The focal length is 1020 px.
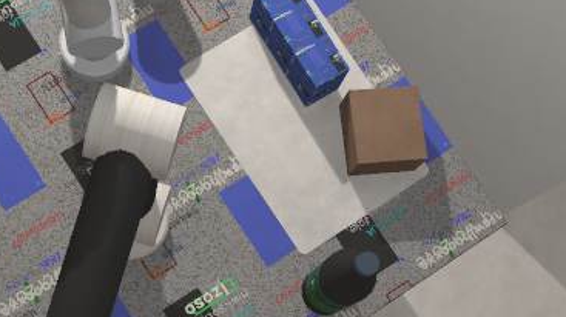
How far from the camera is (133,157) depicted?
115.7cm

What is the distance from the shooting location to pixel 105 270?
3.736ft

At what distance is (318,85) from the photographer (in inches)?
60.99

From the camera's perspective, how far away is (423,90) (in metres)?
2.41

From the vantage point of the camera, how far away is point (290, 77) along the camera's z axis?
5.355 ft

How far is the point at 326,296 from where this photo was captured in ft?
4.64

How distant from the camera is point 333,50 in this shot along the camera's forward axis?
1566mm

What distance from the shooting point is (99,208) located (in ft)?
3.76

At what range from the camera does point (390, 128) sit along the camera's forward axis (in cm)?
157.0
